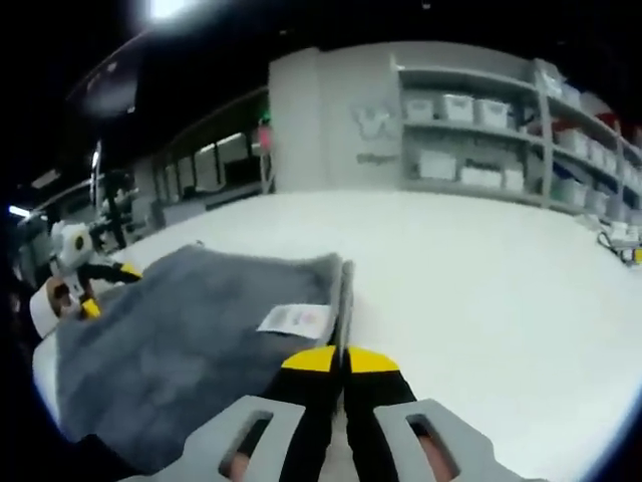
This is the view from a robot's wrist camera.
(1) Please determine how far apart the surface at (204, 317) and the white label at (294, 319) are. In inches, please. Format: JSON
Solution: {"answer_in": 3.2}
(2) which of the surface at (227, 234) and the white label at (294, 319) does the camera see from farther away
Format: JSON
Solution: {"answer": "surface at (227, 234)"}
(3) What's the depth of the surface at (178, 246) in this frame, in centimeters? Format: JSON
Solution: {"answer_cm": 39.7}
